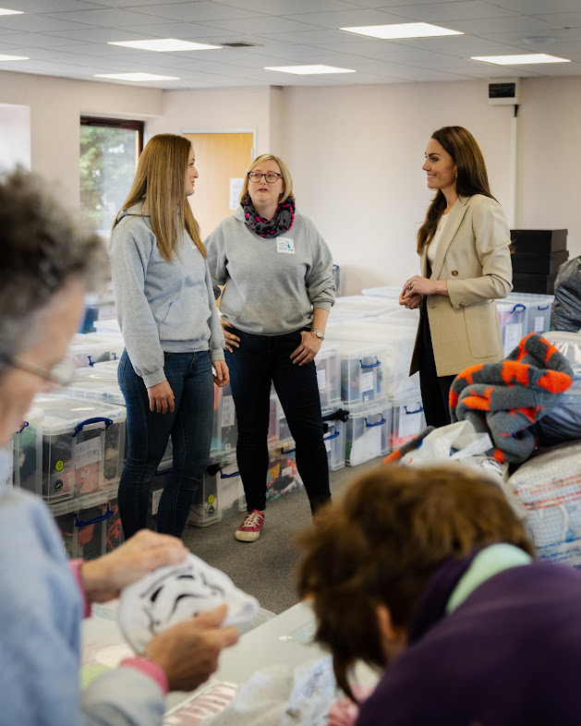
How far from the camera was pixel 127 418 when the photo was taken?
9.37 ft

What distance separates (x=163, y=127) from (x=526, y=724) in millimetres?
8993

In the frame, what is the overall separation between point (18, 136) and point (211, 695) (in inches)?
292

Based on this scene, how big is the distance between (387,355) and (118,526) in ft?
6.27

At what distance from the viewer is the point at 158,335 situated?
263cm

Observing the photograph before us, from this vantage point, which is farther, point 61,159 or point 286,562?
point 61,159

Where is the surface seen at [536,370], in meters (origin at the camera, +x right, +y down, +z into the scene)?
(0.56, 0.02, 1.96)

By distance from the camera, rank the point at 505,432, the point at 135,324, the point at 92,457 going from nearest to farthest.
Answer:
the point at 505,432, the point at 135,324, the point at 92,457

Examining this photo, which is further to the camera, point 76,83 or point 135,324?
point 76,83

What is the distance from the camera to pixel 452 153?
308 cm

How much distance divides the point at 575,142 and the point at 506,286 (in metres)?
4.71

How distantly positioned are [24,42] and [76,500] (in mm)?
4261

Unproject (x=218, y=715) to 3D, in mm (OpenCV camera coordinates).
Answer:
(-117, 574, 1389)

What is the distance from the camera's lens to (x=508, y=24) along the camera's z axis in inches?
196

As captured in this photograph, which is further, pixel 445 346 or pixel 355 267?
pixel 355 267

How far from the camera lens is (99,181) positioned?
8891 millimetres

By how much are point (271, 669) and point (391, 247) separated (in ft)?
22.9

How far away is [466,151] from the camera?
3.08 m

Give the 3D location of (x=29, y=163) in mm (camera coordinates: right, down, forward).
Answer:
(-2427, -1857, 7914)

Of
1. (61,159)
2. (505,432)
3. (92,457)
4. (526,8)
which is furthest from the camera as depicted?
(61,159)

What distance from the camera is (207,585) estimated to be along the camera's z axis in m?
1.09

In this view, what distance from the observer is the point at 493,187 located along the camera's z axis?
24.6 feet

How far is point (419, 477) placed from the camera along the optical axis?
859 millimetres
